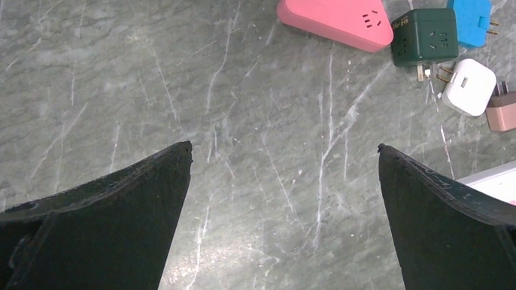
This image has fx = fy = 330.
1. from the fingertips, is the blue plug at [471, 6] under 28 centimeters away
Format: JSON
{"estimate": false}
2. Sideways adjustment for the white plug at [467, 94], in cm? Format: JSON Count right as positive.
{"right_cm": 21.9}
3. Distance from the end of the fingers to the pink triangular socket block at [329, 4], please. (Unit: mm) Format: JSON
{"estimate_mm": 244}
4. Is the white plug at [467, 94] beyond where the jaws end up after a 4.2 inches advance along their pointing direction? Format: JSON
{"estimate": true}
